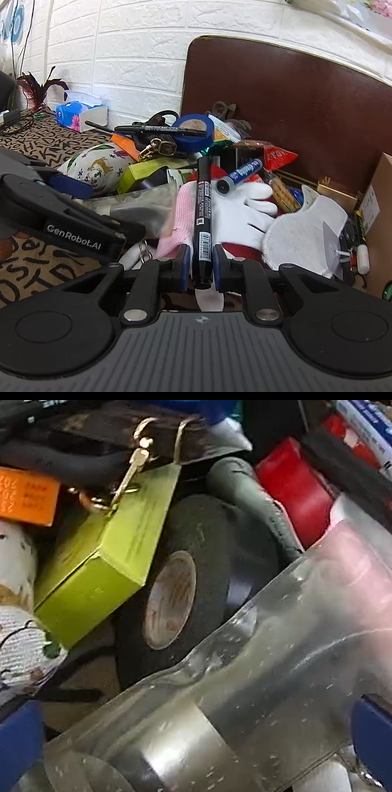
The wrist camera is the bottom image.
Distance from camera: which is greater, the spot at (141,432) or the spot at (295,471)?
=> spot at (295,471)
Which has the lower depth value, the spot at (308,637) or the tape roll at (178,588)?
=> spot at (308,637)
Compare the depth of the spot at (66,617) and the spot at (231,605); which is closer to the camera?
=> spot at (231,605)
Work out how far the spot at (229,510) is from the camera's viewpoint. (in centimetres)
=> 18.1
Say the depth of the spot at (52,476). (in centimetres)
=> 18.1
